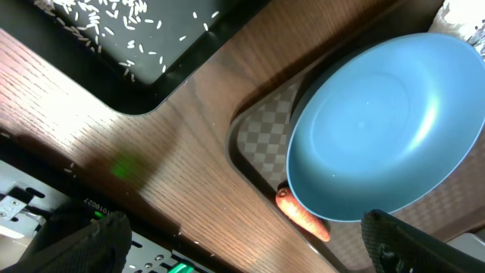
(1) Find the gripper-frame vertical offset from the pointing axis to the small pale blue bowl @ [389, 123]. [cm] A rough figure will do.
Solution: down: 3 cm
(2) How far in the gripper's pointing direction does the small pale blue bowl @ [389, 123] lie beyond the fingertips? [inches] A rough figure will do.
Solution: ~7 in
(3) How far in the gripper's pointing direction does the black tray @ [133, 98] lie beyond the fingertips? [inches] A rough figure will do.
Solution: ~5 in
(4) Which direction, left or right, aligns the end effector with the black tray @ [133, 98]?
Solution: left
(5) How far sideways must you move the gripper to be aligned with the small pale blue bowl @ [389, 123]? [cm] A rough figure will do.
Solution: right: 16 cm
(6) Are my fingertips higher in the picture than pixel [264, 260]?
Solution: yes
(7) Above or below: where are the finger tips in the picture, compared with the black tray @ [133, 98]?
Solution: below
